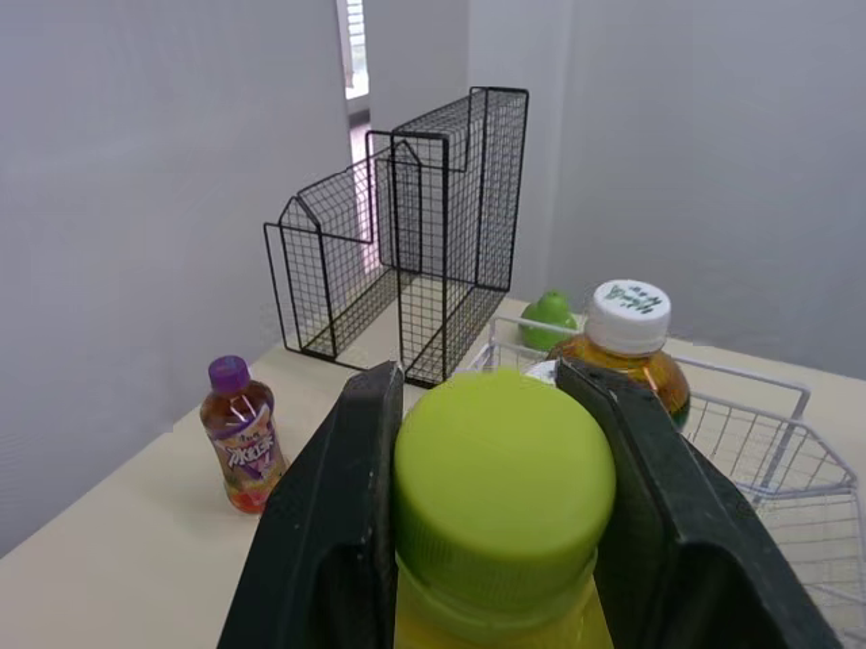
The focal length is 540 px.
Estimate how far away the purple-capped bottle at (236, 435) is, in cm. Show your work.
Actual size: about 5.0 cm
Edge pixels: (211, 440), (273, 428)
Size in pixels = sqrt((273 - 211)^2 + (440 - 428)^2) = 63 px
Depth = focal length * actual size / size in pixels = 540 * 5.0 / 63 = 42.9 cm
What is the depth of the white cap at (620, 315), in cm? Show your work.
Actual size: about 2.8 cm
Edge pixels: (589, 310), (667, 324)
Size in pixels = sqrt((667 - 589)^2 + (324 - 310)^2) = 79 px
Depth = focal length * actual size / size in pixels = 540 * 2.8 / 79 = 19.1 cm
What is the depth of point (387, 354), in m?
0.668
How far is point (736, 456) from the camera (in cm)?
50.0
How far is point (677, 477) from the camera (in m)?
0.062
